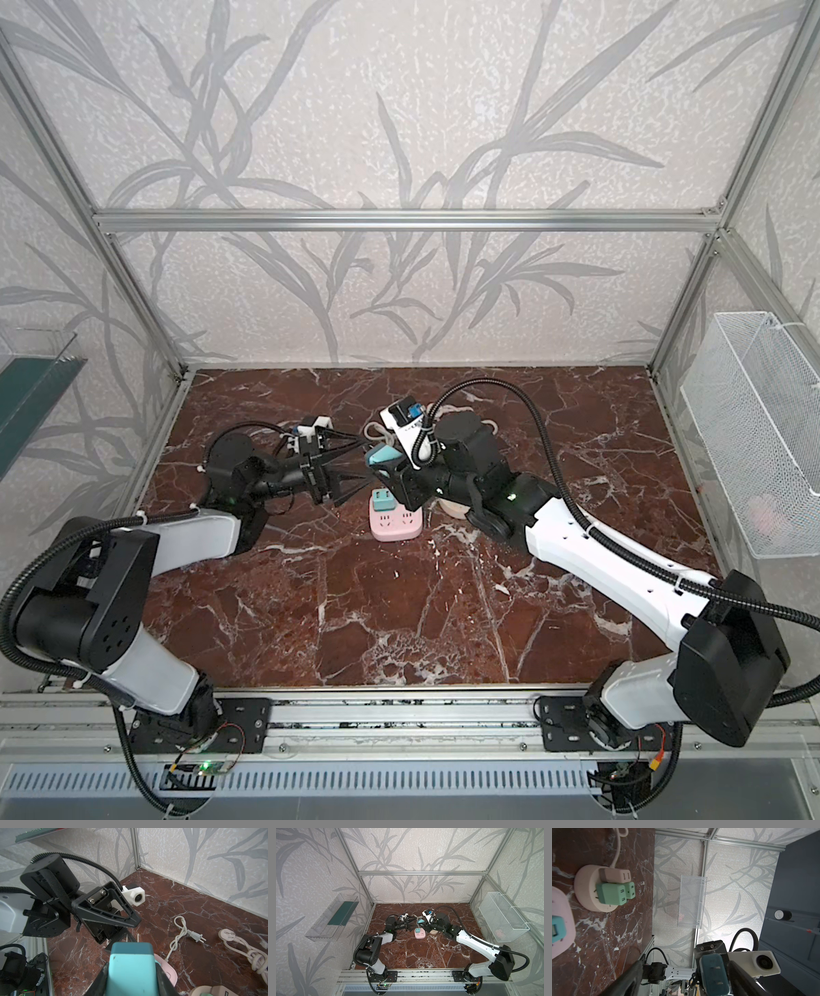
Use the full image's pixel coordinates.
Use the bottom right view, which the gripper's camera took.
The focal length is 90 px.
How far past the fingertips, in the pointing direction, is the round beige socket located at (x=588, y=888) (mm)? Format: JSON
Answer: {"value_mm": 122}
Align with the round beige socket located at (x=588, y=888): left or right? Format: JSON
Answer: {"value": "left"}
